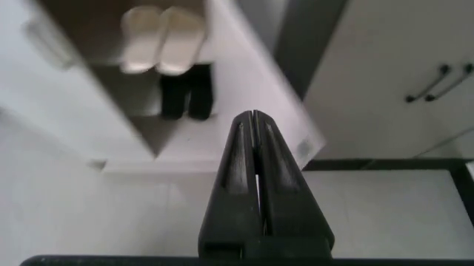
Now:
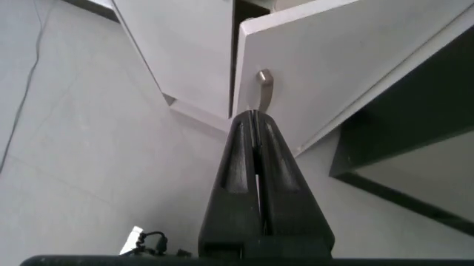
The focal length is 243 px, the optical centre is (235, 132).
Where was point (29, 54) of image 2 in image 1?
out of view
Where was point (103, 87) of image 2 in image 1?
[27, 179]
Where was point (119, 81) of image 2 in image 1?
[43, 167]
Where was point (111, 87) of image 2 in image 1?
[36, 176]
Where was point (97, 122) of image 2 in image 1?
[29, 215]
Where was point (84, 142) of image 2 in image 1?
[19, 240]
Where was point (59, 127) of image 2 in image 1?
out of view
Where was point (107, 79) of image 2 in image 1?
[30, 169]
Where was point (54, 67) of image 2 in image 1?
out of view
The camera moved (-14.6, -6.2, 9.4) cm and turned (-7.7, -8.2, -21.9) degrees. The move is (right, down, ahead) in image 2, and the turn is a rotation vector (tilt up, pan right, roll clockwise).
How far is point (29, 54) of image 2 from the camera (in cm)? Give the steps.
Match in image 1: out of view, so can't triangulate
Estimated depth ≈ 107.9 cm
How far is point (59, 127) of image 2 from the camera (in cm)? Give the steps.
Match in image 1: out of view, so can't triangulate
Estimated depth ≈ 94.9 cm
